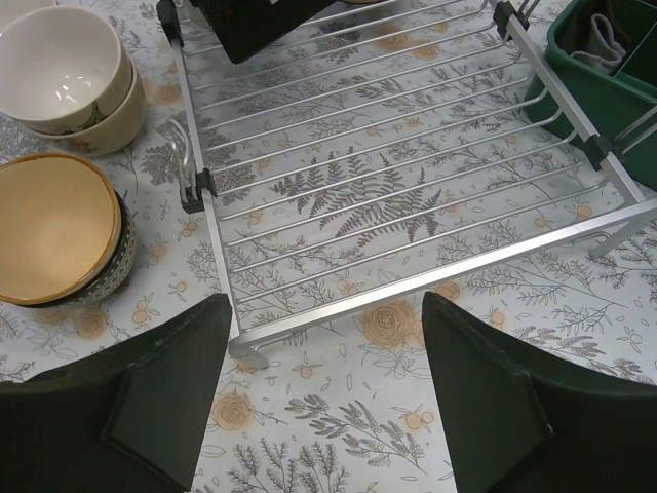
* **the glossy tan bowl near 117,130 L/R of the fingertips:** left
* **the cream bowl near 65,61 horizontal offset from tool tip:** left by 25.2 cm
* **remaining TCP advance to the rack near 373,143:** 25.3 cm
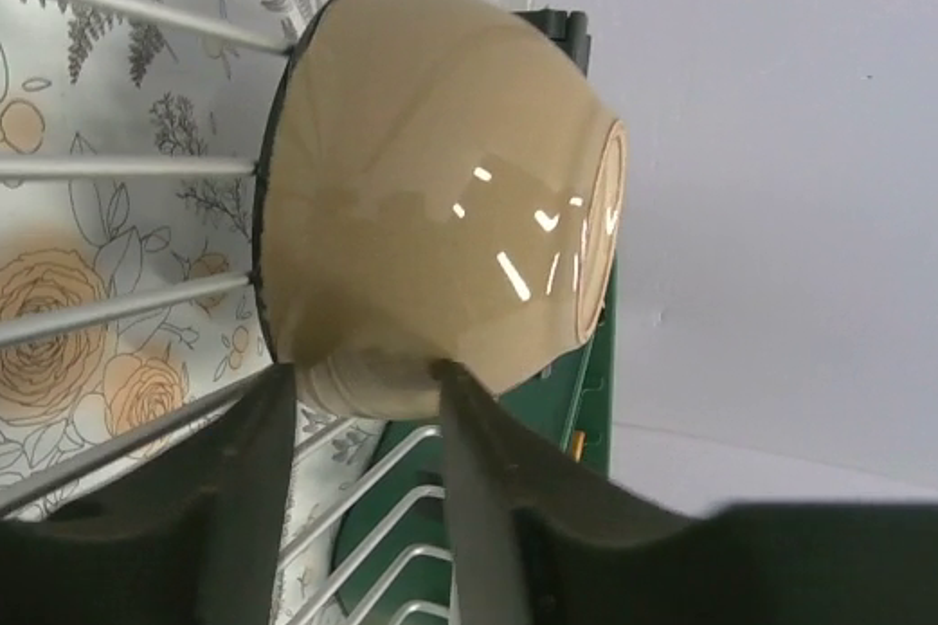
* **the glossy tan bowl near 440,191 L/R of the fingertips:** right
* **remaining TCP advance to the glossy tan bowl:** 1.8 cm
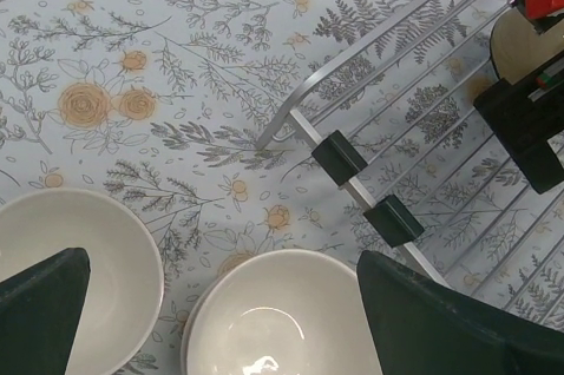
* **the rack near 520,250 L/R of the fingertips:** right
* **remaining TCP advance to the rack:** 13.7 cm
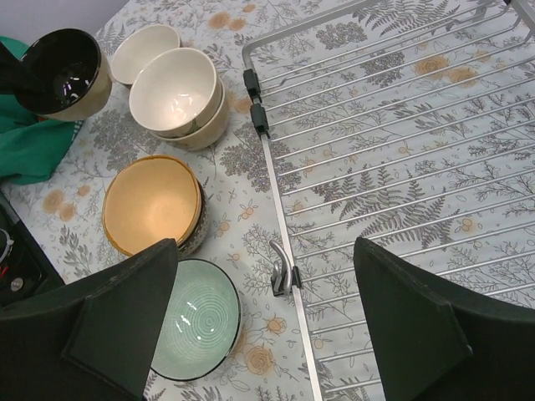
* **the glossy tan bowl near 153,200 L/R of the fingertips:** left
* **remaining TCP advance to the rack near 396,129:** 24.3 cm
